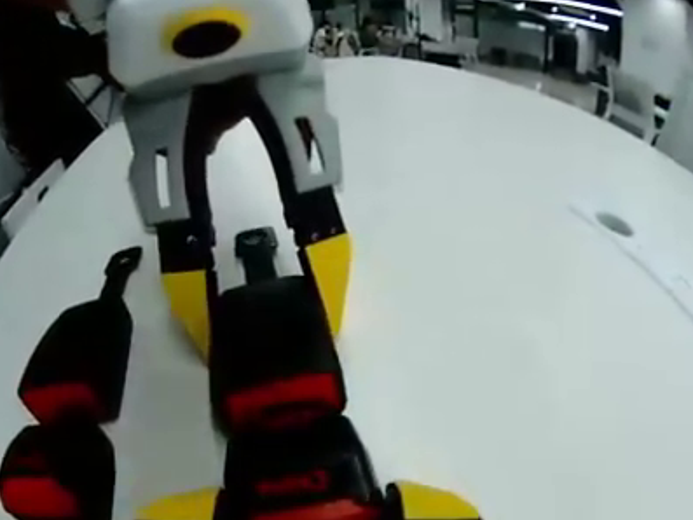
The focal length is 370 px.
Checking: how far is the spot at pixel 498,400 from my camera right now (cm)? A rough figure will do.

Approximately 15 centimetres.

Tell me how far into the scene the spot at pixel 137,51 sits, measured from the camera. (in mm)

About 98 millimetres from the camera.

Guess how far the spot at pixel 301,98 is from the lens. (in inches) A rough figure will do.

Depth: 6 inches.

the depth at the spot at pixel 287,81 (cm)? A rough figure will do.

15 centimetres or so.

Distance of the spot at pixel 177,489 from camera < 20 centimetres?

yes

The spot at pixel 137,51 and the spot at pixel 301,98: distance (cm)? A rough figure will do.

It comes to 7 centimetres.

